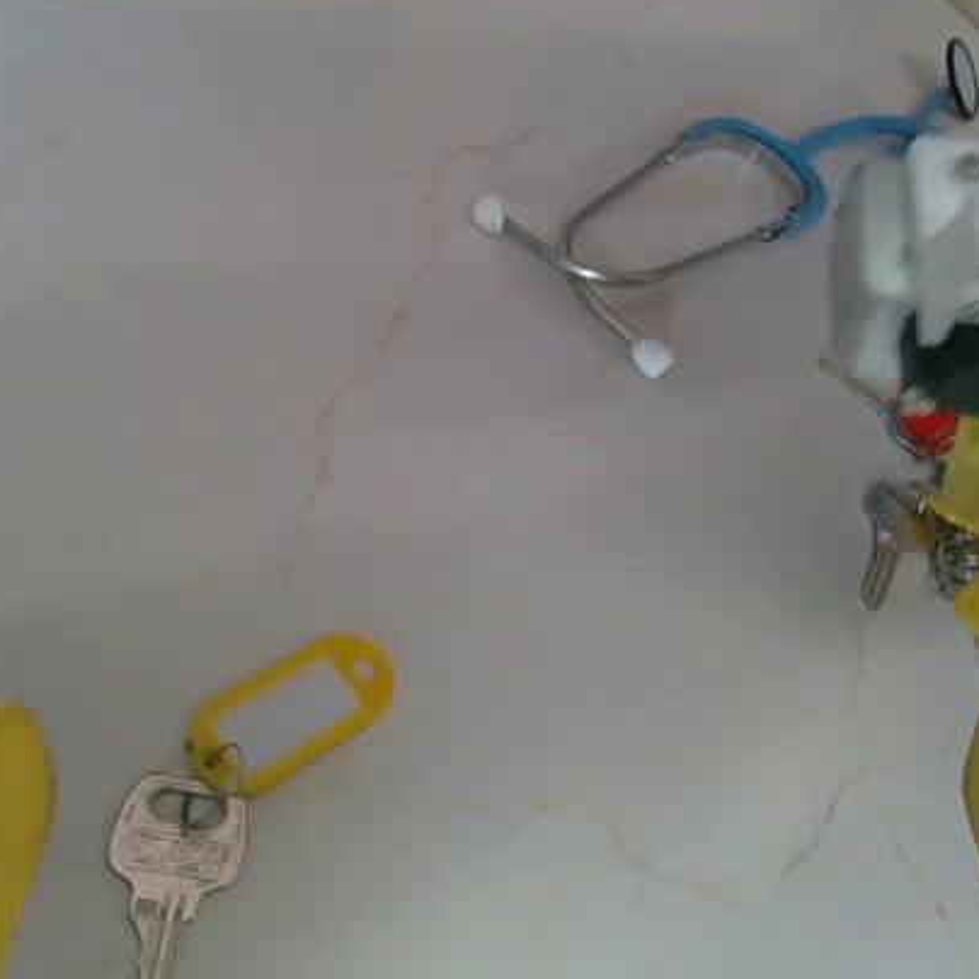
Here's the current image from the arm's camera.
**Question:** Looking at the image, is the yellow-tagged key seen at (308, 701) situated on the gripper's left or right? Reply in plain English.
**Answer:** The yellow-tagged key seen at (308, 701) lies to the gripper's left.

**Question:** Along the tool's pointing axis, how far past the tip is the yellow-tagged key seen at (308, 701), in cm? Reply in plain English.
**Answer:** The along-axis distance from the fingertips to the yellow-tagged key seen at (308, 701) works out to 9.0 centimetres.

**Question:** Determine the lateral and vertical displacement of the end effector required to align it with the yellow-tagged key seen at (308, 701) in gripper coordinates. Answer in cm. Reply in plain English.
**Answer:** In the end effector's frame, pointing the fingers straight at the yellow-tagged key seen at (308, 701) calls for a shift of 4.2 centimetres to the left and 7.9 centimetres down.

